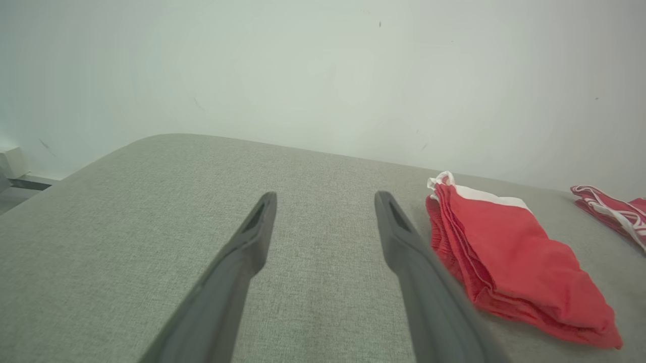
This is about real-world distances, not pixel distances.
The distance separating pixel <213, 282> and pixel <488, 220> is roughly 291 millimetres.
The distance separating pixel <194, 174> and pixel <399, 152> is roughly 506 millimetres.
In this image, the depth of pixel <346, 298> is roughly 212 millimetres.
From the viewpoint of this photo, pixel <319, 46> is 543 millimetres away.
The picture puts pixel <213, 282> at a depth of 66 millimetres.
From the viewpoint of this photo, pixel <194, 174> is 340 millimetres away.
